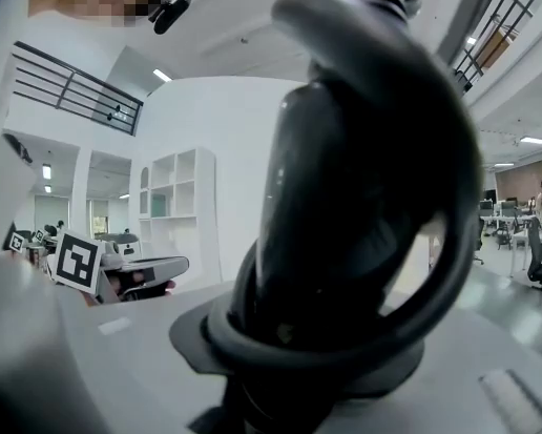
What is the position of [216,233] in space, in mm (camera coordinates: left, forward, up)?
(543, 1581, -172)

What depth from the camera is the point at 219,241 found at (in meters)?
1.579

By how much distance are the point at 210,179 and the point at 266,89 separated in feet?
3.587

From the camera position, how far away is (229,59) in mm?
2765

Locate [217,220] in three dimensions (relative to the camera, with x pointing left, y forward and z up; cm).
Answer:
(53.1, 157.6, -3.6)

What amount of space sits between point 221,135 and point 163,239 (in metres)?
1.274

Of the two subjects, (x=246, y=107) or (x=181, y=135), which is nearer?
(x=246, y=107)

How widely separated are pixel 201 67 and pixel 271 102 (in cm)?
364.6

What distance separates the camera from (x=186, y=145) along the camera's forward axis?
1.745 meters

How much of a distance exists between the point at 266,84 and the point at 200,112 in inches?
35.76

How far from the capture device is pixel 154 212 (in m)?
1.542

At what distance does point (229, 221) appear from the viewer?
152.8 centimetres

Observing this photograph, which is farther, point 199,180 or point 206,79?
point 206,79

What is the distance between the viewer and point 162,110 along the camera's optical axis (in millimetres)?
2019

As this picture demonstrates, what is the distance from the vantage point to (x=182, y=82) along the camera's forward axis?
188.7cm

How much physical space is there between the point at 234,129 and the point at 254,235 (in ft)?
3.581

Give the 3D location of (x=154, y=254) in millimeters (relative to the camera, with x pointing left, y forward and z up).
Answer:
(1261, 1554, -425)

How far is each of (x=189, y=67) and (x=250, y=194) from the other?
4.442 meters

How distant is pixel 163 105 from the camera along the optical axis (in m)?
2.023

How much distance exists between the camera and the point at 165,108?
1.990 m
